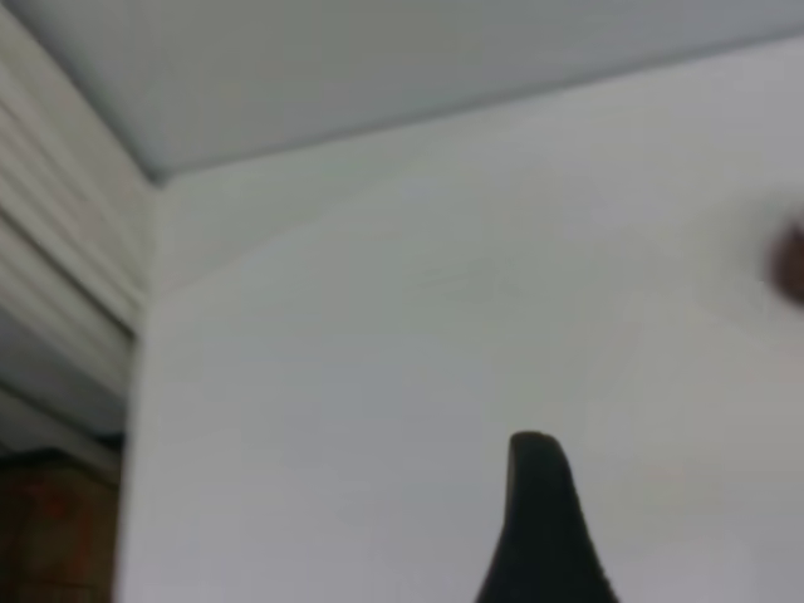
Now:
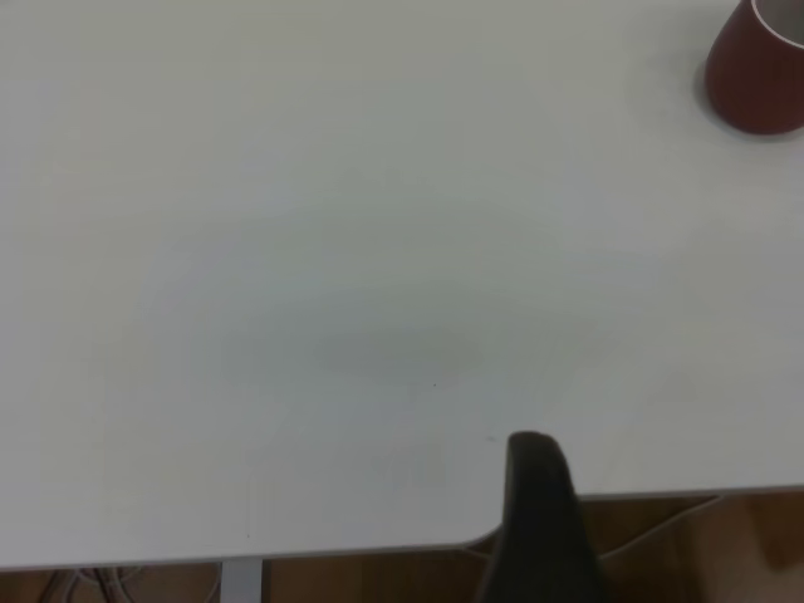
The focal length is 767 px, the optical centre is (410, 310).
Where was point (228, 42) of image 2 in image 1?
[370, 304]
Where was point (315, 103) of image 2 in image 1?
[447, 348]
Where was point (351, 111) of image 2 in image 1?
[476, 350]
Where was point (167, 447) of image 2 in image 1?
out of view
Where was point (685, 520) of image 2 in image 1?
out of view
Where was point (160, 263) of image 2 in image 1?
[353, 509]
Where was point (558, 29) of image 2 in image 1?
[637, 245]
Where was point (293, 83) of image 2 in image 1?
[427, 332]
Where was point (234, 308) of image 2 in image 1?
[416, 541]
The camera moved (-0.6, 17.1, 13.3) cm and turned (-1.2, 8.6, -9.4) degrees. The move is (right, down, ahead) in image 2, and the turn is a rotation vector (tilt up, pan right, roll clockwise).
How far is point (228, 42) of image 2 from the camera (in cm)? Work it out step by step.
In image 1: (370, 304)
Lens distortion: small
Corrected for the turn = (370, 304) rotated by (1.2, -8.6, 9.4) degrees = (256, 272)
Shift in y = 272 - 42 = 230 px
Pixels from centre = 272 - 310 = -38 px
Depth = (focal length * move down - pixels from centre * move ahead) / shift = (767 * 17.1 - (-38) * 13.3) / 230 = (13115.7 - (-505.4)) / 230 = 13621.1 / 230 = 59.2 cm
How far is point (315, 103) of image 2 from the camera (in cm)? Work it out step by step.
In image 1: (447, 348)
Lens distortion: small
Corrected for the turn = (447, 348) rotated by (1.2, -8.6, 9.4) degrees = (327, 328)
Shift in y = 328 - 103 = 225 px
Pixels from centre = 328 - 310 = 18 px
Depth = (focal length * move down - pixels from centre * move ahead) / shift = (767 * 17.1 - 18 * 13.3) / 225 = (13115.7 - 239.4) / 225 = 12876.3 / 225 = 57.2 cm
